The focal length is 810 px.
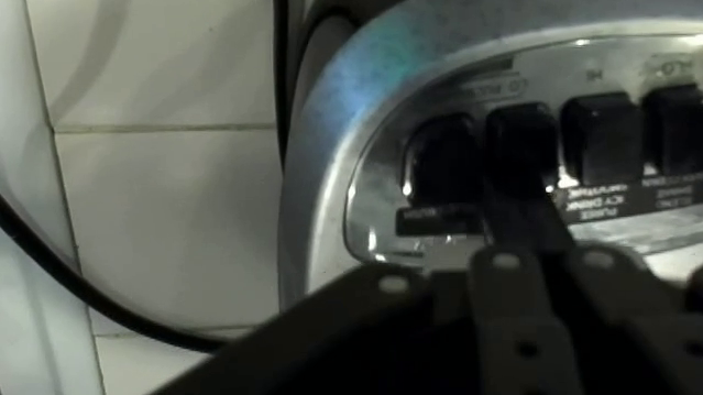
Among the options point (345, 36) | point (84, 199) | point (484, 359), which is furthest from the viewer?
point (84, 199)

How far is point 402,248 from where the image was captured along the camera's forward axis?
18.7cm

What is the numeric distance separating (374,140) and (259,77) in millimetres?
95

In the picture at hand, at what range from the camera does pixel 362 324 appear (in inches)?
4.37

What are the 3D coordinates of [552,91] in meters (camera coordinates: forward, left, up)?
(0.176, -0.044, 0.023)

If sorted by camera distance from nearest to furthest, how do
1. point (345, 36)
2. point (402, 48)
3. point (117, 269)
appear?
point (402, 48) < point (345, 36) < point (117, 269)

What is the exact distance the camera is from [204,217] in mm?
307

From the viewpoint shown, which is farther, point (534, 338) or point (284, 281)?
point (284, 281)

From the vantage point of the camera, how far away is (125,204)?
297mm

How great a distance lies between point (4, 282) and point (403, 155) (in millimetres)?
216

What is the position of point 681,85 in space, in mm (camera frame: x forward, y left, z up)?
(178, -74, 25)

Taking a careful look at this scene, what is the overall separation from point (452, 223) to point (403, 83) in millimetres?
35

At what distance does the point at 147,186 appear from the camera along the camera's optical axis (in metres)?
0.292

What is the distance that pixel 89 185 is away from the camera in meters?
0.288

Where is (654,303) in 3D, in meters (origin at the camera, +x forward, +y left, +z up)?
(0.115, -0.043, -0.015)

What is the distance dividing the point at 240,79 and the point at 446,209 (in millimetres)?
106

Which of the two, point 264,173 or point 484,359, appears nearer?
point 484,359

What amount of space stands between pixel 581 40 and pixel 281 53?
0.356 ft

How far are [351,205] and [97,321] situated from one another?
20.1 cm

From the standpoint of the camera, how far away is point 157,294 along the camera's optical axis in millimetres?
335

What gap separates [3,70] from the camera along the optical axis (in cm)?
25.0

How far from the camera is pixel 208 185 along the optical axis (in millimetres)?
294

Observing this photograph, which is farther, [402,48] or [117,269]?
[117,269]
